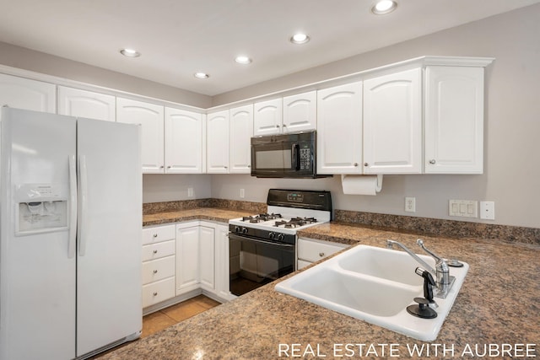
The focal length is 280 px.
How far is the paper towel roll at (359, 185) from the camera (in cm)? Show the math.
Opposite edges: (341, 184), (382, 184)
Physical size: about 33.5 cm
Size in the image = 382 - 341 = 41 px
Depth = focal length * physical size / size in the image = 280 * 33.5 / 41 = 228.8 cm
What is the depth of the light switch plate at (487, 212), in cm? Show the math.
Opposite edges: (487, 201), (487, 220)
Physical size: about 13.1 cm
Size in the image = 220 - 201 = 19 px
Depth = focal length * physical size / size in the image = 280 * 13.1 / 19 = 193.1 cm
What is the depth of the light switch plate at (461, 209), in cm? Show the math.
Opposite edges: (448, 208), (478, 209)
Physical size: about 21.7 cm
Size in the image = sqrt((478 - 448)^2 + (209 - 208)^2) = 30 px
Depth = focal length * physical size / size in the image = 280 * 21.7 / 30 = 202.5 cm
